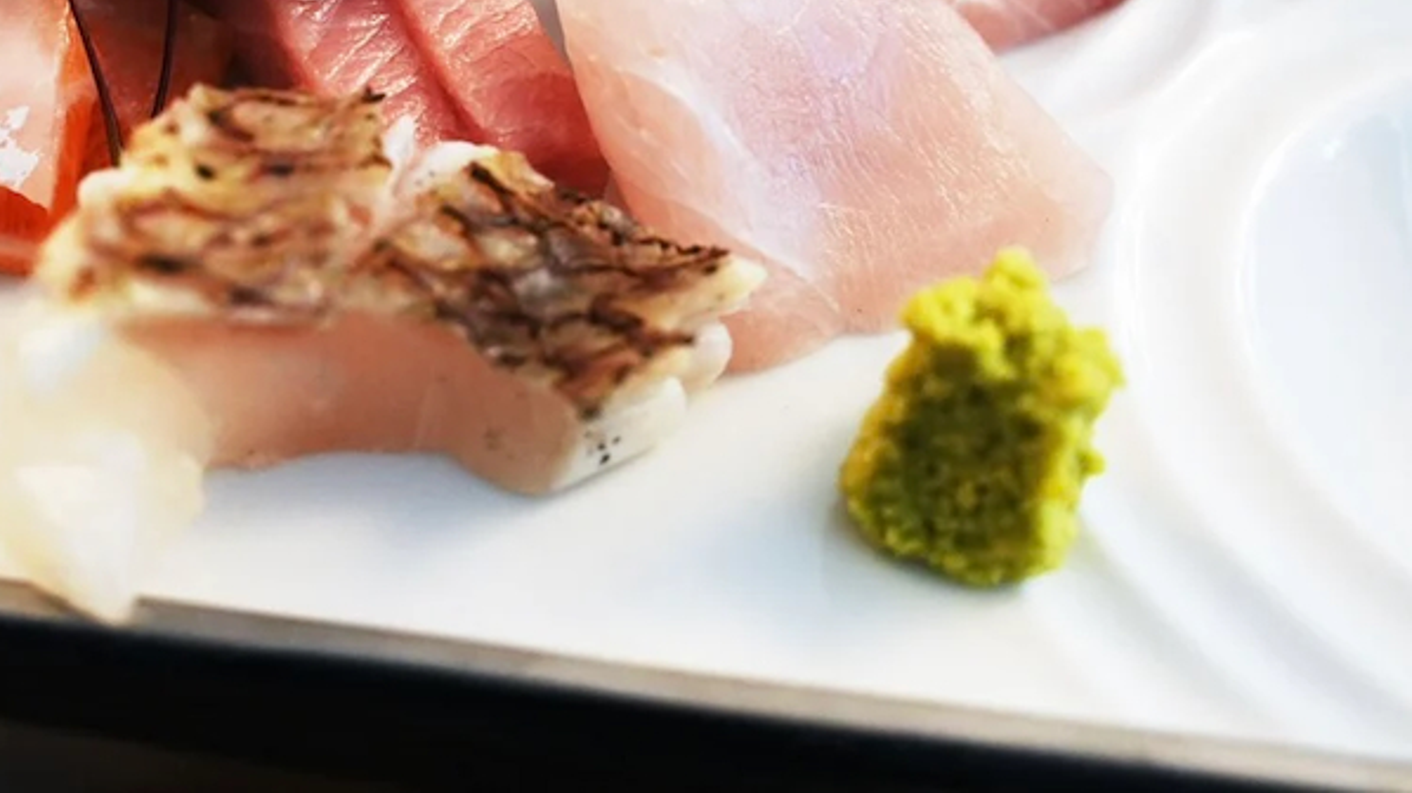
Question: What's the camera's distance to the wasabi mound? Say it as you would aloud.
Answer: Twenty-one centimetres.

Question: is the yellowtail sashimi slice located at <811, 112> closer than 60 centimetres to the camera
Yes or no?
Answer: Yes.

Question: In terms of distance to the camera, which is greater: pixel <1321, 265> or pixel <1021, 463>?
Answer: Pixel <1321, 265>.

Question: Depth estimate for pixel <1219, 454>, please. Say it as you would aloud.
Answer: Twenty-three centimetres.

